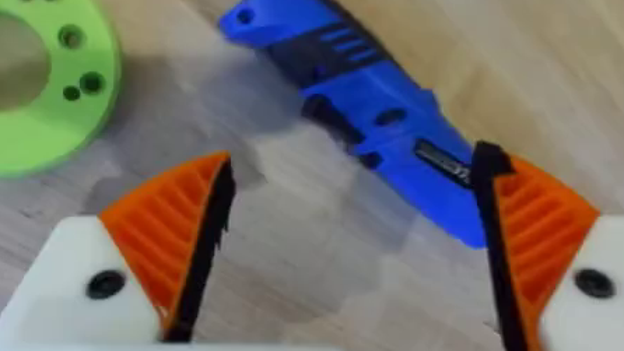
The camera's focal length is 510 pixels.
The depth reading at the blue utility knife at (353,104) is 24.8 cm.
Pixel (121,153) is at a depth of 24.2 cm.
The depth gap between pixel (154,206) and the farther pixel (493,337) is 20.2 cm.
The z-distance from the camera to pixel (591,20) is 35.7 cm.
